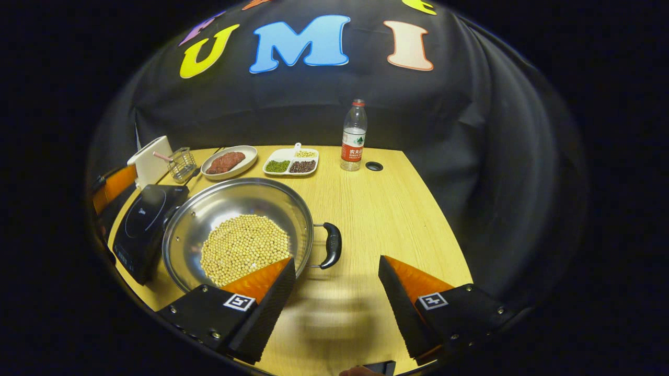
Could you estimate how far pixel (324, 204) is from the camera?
14.1 in.
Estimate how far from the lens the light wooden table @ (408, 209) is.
13.8 in.
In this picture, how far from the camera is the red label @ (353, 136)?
16.1 in.
